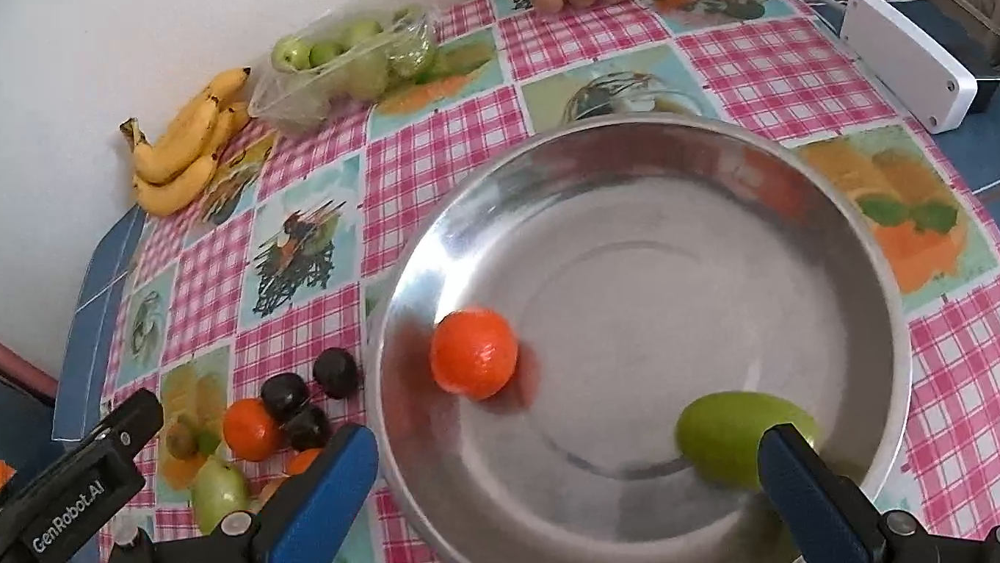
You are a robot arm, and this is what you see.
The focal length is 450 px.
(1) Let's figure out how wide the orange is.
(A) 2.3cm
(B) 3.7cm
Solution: (B) 3.7cm
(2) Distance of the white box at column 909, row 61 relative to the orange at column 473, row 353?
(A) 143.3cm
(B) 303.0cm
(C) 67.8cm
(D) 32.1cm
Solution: (D) 32.1cm
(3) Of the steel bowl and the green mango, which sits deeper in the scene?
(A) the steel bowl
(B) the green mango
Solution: (A) the steel bowl
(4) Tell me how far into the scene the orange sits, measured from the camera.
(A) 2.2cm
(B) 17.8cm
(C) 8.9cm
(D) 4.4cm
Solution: (B) 17.8cm
